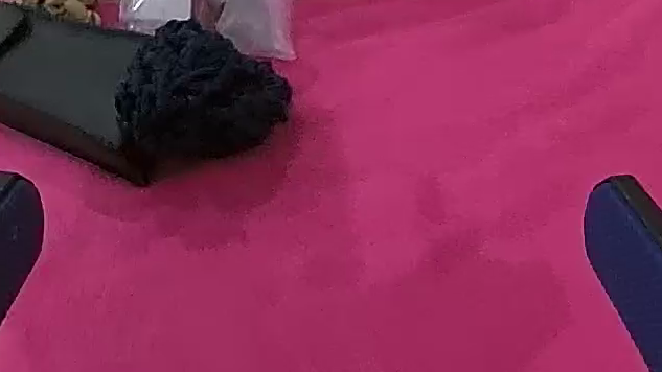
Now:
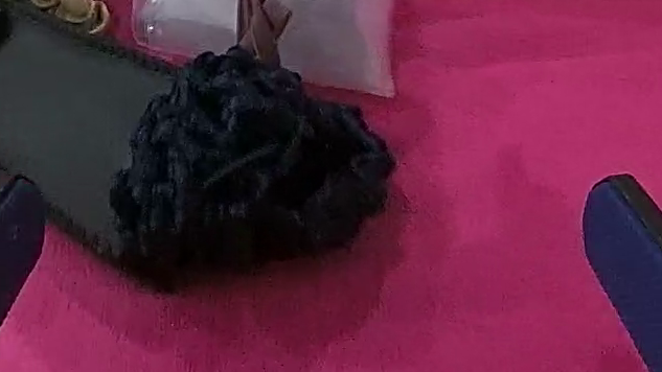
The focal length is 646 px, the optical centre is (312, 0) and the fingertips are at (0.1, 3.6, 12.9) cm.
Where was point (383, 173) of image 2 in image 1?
[285, 97]
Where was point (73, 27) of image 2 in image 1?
[79, 23]
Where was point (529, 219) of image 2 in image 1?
[382, 127]
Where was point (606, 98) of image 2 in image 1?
[435, 54]
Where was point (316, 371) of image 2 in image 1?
[245, 223]
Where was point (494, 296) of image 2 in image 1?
[357, 171]
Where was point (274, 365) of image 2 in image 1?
[216, 220]
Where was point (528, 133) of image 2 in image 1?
[383, 79]
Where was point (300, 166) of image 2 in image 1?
[229, 84]
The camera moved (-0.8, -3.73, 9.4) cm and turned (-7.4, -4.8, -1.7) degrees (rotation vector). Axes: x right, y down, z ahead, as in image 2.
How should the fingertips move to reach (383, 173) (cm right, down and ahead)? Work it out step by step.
Match in image 1: (285, 97)
Lens distortion: small
With the camera's turn undone = (285, 97) rotated by (7.4, 4.8, 1.7) degrees = (338, 13)
Parallax in y = 13 - 173 = -160 px
Pixels from centre = 13 - 0 = 13 px
Depth = (focal length × move down - pixels from centre × move ahead) / parallax = (646 × (-3.73) - 13 × 9.4) / (-160) = (-2409.58 - 122.2) / (-160) = -2531.78 / (-160) = 15.8 cm
Right of the camera ≈ 1.8 cm
Down from the camera ≈ 4.4 cm
From the fingertips = (right, down, depth) - fingertips = (1.8, 4.4, 15.8) - (0.1, 3.6, 12.9) = (1.7, 0.8, 2.9) cm
Between the fingers? no
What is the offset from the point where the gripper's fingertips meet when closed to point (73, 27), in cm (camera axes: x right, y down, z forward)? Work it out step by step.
Match in image 1: (79, 23)
Lens distortion: small
With the camera's turn undone = (79, 23) rotated by (7.4, 4.8, 1.7) degrees = (138, -66)
Parallax in y = -66 - 27 = -93 px
Pixels from centre = -66 - 0 = -66 px
Depth = (focal length × move down - pixels from centre × move ahead) / parallax = (646 × (-3.73) - (-66) × 9.4) / (-93) = (-2409.58 - (-620.4)) / (-93) = -1789.18 / (-93) = 19.2 cm
Right of the camera ≈ -7.4 cm
Down from the camera ≈ 0.8 cm
From the fingertips = (right, down, depth) - fingertips = (-7.4, 0.8, 19.2) - (0.1, 3.6, 12.9) = (-7.5, -2.8, 6.3) cm
Between the fingers? no
